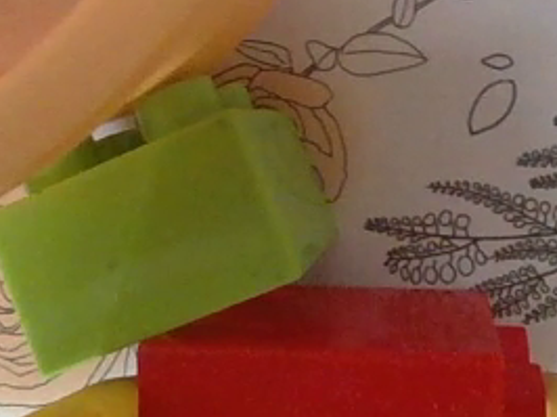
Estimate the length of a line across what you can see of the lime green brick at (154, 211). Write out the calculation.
Actual size ≈ 1.9 cm
Endpoints: (130, 149), (196, 317)
Size in the image = sqrt((196 - 130)^2 + (317 - 149)^2) = 180 px
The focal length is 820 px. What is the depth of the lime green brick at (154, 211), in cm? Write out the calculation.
Depth = focal length * actual size / size in the image = 820 * 1.9 / 180 = 8.7 cm
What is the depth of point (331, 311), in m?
0.10
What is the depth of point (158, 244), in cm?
8.7
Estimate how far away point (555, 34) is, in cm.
11.1
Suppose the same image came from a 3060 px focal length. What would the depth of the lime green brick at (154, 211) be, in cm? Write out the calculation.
Depth = focal length * actual size / size in the image = 3060 * 1.9 / 180 = 32.3 cm
